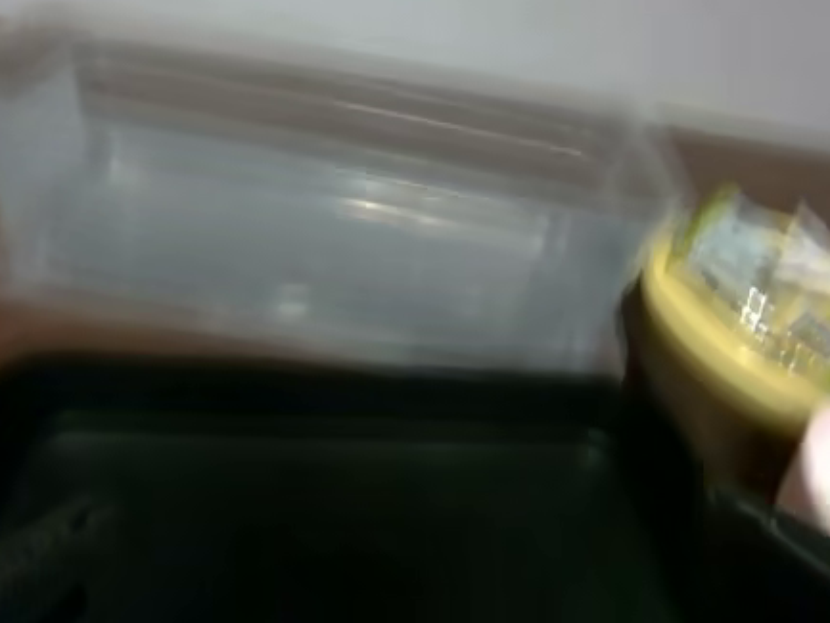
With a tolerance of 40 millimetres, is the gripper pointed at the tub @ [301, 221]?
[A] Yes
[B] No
B
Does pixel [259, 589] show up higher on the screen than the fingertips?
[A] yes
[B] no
B
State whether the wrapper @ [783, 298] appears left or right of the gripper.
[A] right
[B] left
A
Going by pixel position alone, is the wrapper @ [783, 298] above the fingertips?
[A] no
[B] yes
B
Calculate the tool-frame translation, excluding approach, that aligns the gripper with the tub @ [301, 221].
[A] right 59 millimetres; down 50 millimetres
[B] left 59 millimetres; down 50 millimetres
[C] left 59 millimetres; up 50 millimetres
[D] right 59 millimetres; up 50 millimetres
B
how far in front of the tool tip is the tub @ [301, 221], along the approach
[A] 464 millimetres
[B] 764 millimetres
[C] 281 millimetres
C
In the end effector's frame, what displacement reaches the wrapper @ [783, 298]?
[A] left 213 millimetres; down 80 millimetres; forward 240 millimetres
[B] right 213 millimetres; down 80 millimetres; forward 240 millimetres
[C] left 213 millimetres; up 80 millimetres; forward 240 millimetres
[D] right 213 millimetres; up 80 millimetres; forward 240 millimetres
B
